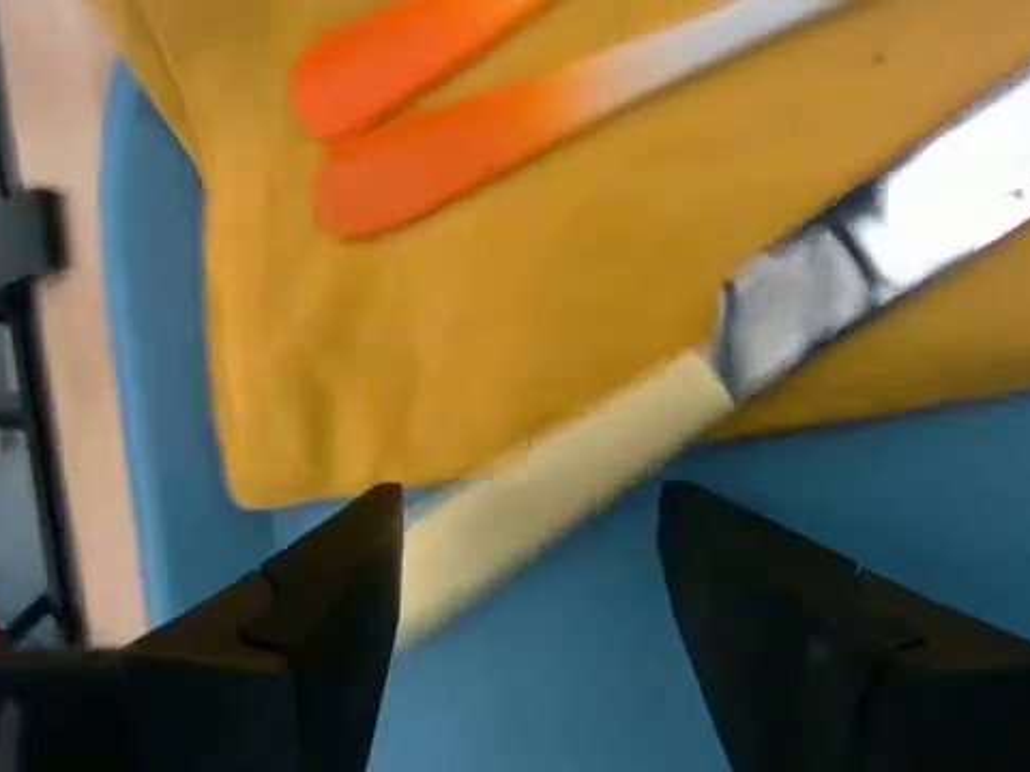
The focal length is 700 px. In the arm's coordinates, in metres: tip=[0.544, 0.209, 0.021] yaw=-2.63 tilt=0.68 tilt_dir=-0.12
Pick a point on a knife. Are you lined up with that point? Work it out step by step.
Knife: at (934, 194)
Spot straight below the gripper: (529, 507)
Offset right in the picture ≈ 0.054 m
Offset up in the picture ≈ 0.042 m
Picture right, in the arm's axes = (cos(yaw), sin(yaw)) = (cos(-2.63), sin(-2.63)) = (-0.872, -0.490)
Picture up, in the arm's axes = (-sin(yaw), cos(yaw)) = (0.490, -0.872)
Move = offset right · picture right + offset up · picture up = 0.054 · (-0.872, -0.490) + 0.042 · (0.490, -0.872) = (-0.027, -0.063) m
New position = tip + move = (0.544, 0.209) + (-0.027, -0.063) = (0.517, 0.146) m
Distance to move = √((-0.027)² + (-0.063)²) = 0.069 m
Lined up (within 0.02 m)? 0.069 ≥ 0.02, so no
